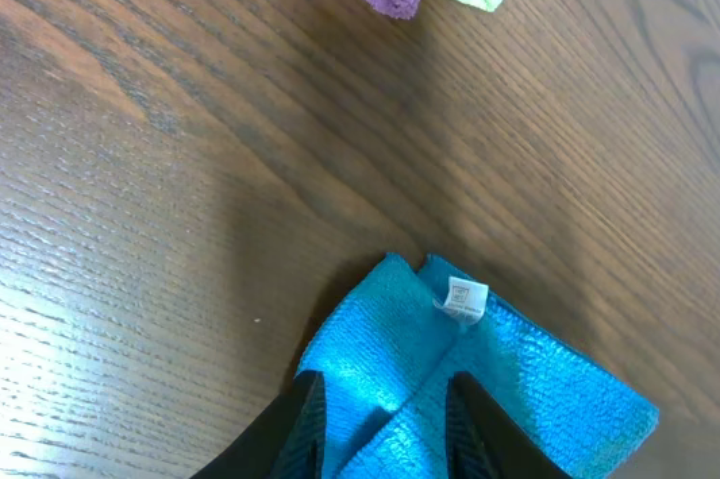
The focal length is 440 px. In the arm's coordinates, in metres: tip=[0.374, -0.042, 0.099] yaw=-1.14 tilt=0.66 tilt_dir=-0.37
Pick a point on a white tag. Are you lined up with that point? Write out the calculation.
White tag: pixel (464, 308)
Where the gripper would land if lowered vertically: (257, 309)
Gap right in the picture ≈ 0.085 m
Gap up in the picture ≈ 0.000 m
Picture right, in the arm's axes = (cos(yaw), sin(yaw)) = (cos(-1.14), sin(-1.14)) = (0.418, -0.909)
Picture up, in the arm's axes = (-sin(yaw), cos(yaw)) = (0.909, 0.418)
Move = gap right × picture right + gap up × picture up = 0.085 × (0.418, -0.909) + 0.000 × (0.909, 0.418) = (0.036, -0.077) m
Goal = tip + move = (0.374, -0.042) + (0.036, -0.077) = (0.410, -0.119) m
Distance to move = √(0.036² + (-0.077)²) = 0.085 m
Lined up (within 0.02 m)? 0.085 ≥ 0.02, so no
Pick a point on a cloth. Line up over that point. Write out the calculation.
Cloth: pixel (388, 350)
Where the gripper would land if lowered vertically: (257, 309)
Gap right in the picture ≈ 0.052 m
Gap up in the picture ≈ -0.018 m
Picture right, in the arm's axes = (cos(yaw), sin(yaw)) = (cos(-1.14), sin(-1.14)) = (0.418, -0.909)
Picture up, in the arm's axes = (-sin(yaw), cos(yaw)) = (0.909, 0.418)
Move = gap right × picture right + gap up × picture up = 0.052 × (0.418, -0.909) + (-0.018) × (0.909, 0.418) = (0.005, -0.055) m
Goal = tip + move = (0.374, -0.042) + (0.005, -0.055) = (0.379, -0.097) m
Distance to move = √(0.005² + (-0.055)²) = 0.055 m
Already lined up (within 0.02 m)? 0.055 ≥ 0.02, so no
